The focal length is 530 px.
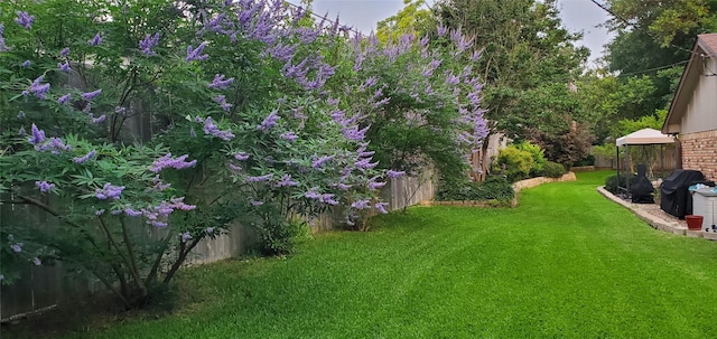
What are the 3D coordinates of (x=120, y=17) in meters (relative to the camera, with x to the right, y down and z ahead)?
(-1.71, -1.09, 3.77)

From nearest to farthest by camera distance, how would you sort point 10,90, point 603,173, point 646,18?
point 10,90 → point 646,18 → point 603,173

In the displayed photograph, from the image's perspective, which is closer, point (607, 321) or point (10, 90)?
point (10, 90)

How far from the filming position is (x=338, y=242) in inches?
327

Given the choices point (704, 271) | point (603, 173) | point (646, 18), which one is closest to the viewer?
point (704, 271)

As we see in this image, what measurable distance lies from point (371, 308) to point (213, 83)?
7.93 ft

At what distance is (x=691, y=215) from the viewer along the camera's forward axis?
9977mm

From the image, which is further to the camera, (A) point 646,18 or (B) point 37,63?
(A) point 646,18

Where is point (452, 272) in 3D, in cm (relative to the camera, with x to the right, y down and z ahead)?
(109, 121, 614)

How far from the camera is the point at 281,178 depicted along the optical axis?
3.80m

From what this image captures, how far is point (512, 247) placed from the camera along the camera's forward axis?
769 centimetres

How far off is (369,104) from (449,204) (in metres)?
6.82

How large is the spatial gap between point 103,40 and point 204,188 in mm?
1459

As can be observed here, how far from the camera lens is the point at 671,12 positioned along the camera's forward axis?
20625mm

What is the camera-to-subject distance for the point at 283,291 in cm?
535

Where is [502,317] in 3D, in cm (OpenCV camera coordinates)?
(121, 124, 441)

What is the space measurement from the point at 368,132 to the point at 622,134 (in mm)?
17537

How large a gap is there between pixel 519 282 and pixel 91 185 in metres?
4.37

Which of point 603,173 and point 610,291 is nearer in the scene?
point 610,291

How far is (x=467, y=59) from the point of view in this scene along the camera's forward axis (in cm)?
1438

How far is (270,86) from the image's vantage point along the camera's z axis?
448 centimetres

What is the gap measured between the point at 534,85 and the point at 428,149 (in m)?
8.11

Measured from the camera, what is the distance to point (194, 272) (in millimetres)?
5945
